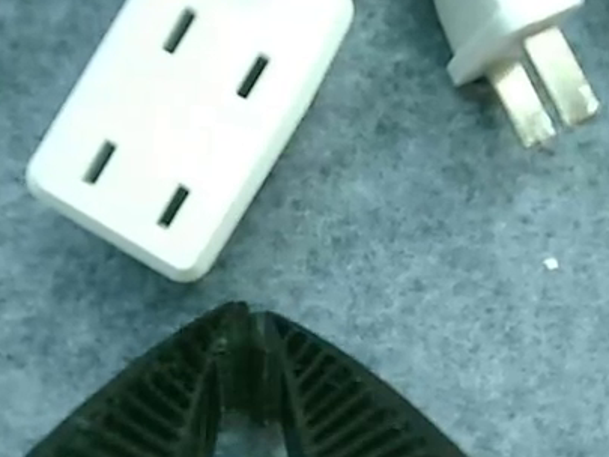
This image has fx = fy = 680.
Between the point at [145, 78] and the point at [391, 293], which is at greater depth? Answer in a sentence. Answer: That's the point at [391, 293].
What's farther from the viewpoint: the point at [196, 86] or the point at [477, 185]? Tell me briefly. Answer: The point at [477, 185], by depth.
What's the camera's distance to the point at [507, 436]? Round it. Tell me briefly. Answer: Roughly 13 cm.
